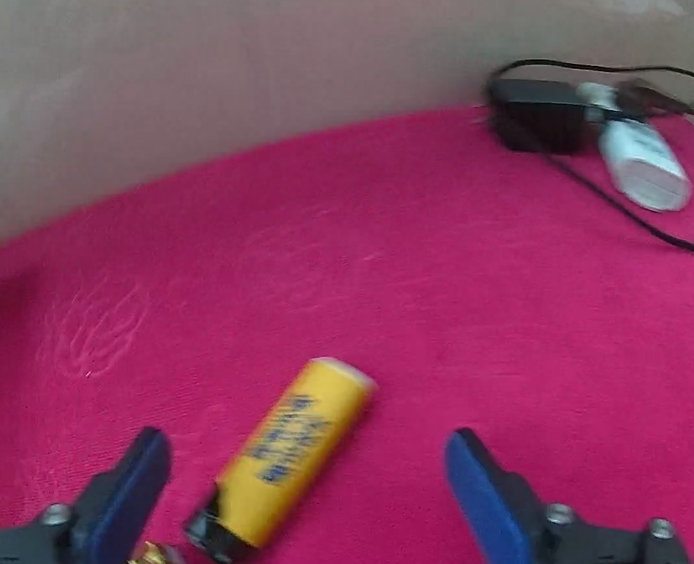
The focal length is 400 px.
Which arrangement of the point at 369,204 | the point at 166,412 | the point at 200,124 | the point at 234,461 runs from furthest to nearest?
the point at 200,124 > the point at 369,204 > the point at 166,412 > the point at 234,461

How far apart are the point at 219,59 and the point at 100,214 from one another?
0.401 feet

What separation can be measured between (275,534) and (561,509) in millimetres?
87

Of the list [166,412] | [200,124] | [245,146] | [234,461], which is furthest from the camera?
[245,146]

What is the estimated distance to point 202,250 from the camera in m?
0.191

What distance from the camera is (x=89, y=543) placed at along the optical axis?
0.053 meters

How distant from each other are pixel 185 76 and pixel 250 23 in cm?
4.9

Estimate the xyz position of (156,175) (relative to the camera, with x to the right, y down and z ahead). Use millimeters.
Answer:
(-124, -73, 237)

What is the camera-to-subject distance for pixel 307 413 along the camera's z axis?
0.407 feet

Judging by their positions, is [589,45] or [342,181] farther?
[589,45]

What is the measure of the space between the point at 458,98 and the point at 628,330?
7.94 inches

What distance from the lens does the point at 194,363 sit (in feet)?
0.493

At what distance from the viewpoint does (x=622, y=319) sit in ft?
0.502

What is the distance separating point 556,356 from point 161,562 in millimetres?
161

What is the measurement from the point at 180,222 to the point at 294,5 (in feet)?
0.471

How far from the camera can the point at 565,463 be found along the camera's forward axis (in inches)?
4.63

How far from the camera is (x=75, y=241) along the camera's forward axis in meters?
0.206

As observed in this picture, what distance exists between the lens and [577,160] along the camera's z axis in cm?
22.7

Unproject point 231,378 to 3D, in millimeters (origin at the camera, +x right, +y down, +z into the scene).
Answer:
(-44, 37, 146)

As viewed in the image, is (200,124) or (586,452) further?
(200,124)

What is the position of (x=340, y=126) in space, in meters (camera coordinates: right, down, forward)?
(-0.003, -0.106, 0.259)

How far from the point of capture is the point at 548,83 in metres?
0.223

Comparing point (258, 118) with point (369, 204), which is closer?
point (369, 204)
